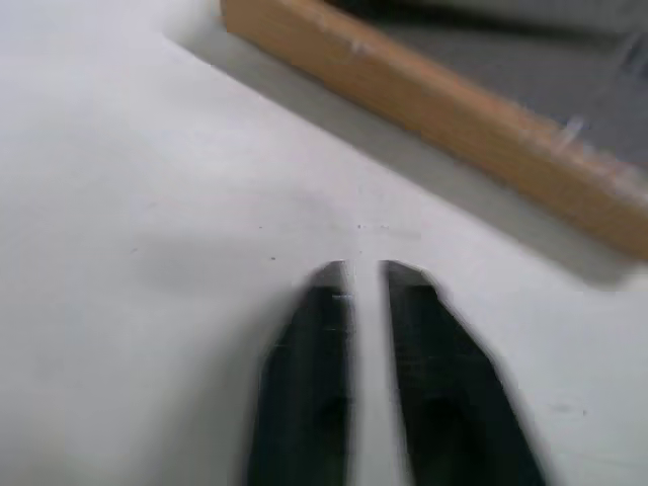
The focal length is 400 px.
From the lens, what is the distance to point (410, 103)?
132mm

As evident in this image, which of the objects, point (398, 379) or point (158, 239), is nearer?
point (398, 379)

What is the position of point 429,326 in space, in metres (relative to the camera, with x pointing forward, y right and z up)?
(0.073, 0.019, -0.015)

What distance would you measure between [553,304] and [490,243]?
27 millimetres

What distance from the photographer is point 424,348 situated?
69 mm

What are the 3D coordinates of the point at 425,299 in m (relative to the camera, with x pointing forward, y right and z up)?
(0.079, 0.020, -0.011)

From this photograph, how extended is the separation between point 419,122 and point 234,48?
2.95 inches

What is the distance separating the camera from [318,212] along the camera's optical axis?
127 millimetres

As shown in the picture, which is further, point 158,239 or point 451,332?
point 158,239

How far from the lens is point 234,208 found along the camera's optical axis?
0.123 meters

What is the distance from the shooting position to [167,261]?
113mm

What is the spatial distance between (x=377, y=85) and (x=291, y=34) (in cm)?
3.4

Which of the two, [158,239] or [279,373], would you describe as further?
[158,239]

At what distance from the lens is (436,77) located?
0.123 meters

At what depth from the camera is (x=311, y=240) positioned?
0.122m

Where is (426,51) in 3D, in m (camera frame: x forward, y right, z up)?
(0.140, 0.036, 0.068)

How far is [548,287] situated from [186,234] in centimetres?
11.4

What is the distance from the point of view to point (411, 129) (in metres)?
0.140

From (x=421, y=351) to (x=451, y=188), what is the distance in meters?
0.082

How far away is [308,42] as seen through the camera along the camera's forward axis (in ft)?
0.435

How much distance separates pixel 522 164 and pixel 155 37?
140mm
